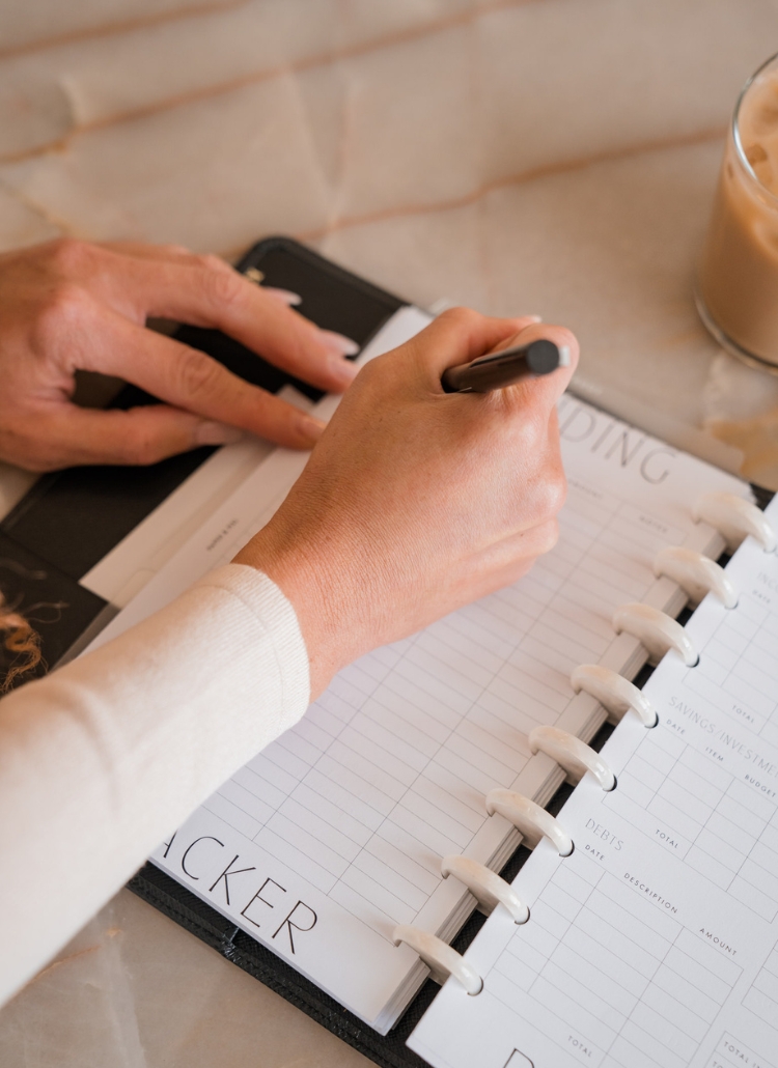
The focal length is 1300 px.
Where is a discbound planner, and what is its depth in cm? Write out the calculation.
Pixel: (467, 739)
Edge pixels: (360, 1017), (707, 467)
Size in pixels = sqrt((707 - 360)**2 + (1017 - 467)**2) = 650 px
Actual size ~ 21.5 cm
Distance = focal length * actual size / size in pixels = 1300 * 21.5 / 650 = 43.0 cm
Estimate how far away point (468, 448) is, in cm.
42.4
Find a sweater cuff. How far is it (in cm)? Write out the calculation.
Pixel: (272, 626)
Edge pixels: (235, 564), (308, 703)
Size in pixels = sqrt((308 - 235)**2 + (703 - 564)**2) = 157 px
Actual size ~ 4.9 cm
Distance = focal length * actual size / size in pixels = 1300 * 4.9 / 157 = 40.6 cm
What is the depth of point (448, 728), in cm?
44.5
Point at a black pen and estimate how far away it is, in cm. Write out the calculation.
Pixel: (505, 367)
Edge pixels: (443, 385), (568, 350)
Size in pixels = sqrt((568 - 443)**2 + (385 - 350)**2) = 130 px
Actual size ~ 3.9 cm
Distance = focal length * actual size / size in pixels = 1300 * 3.9 / 130 = 39.0 cm
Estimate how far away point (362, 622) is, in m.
0.428
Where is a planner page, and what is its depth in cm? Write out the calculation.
Pixel: (426, 720)
Edge pixels: (250, 933), (650, 442)
Size in pixels = sqrt((650 - 250)**2 + (933 - 442)**2) = 633 px
Actual size ~ 21.5 cm
Distance = focal length * actual size / size in pixels = 1300 * 21.5 / 633 = 44.2 cm
